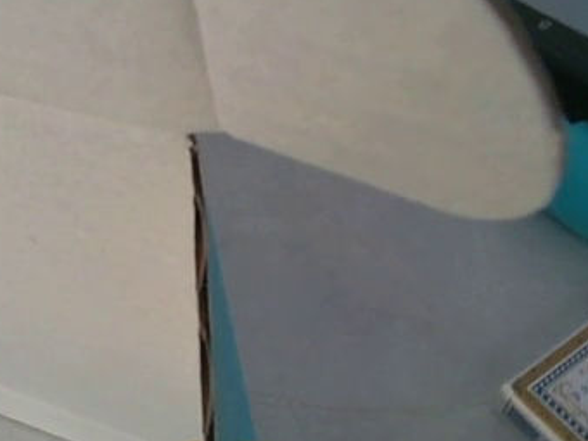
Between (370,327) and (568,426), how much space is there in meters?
0.064

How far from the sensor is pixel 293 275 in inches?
9.46

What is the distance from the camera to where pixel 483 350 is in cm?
22.0

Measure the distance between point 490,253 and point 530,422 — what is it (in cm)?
6.6

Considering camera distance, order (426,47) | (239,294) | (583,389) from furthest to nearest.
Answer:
(239,294), (583,389), (426,47)

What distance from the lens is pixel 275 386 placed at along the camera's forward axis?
21.5cm

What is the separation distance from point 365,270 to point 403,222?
2.5cm

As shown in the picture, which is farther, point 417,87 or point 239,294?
point 239,294

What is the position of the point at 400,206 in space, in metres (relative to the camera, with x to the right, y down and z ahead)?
(0.038, -0.005, 0.256)

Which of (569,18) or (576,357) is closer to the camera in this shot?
(576,357)

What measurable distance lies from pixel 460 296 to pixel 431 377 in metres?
0.032

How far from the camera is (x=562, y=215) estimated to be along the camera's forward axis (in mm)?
238

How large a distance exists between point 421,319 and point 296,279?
4.4 cm

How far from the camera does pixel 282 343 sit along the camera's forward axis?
22.4 cm

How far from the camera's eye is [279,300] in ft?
0.770

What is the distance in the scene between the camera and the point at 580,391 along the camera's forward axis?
19.3 cm

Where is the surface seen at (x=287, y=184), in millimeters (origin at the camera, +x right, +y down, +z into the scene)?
(-3, -14, 266)

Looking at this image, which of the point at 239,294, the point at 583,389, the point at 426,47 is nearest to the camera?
the point at 426,47

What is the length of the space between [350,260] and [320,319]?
26 millimetres

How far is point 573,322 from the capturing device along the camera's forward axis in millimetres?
225

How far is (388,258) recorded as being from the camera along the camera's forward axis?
24.3 centimetres

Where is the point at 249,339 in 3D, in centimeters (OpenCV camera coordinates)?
(-1.5, 4.0, 22.5)

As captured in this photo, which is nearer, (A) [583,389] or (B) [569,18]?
(A) [583,389]
